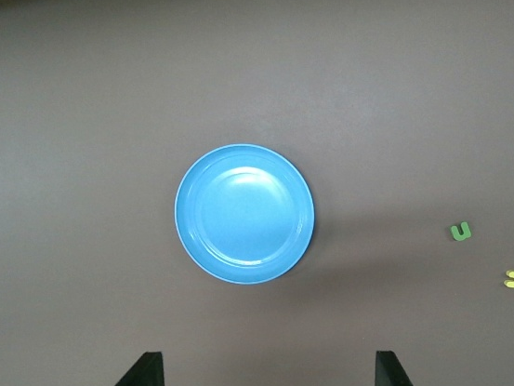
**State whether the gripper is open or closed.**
Open

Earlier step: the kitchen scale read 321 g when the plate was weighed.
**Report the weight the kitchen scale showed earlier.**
321 g

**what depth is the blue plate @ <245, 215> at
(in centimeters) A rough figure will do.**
52 cm

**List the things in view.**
A blue plate, a green letter U, part of a yellow object at the right edge, and two dark gripper fingers are in view on a grey surface.

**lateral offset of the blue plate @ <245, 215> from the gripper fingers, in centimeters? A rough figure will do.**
Left by 6 cm

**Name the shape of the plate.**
Round

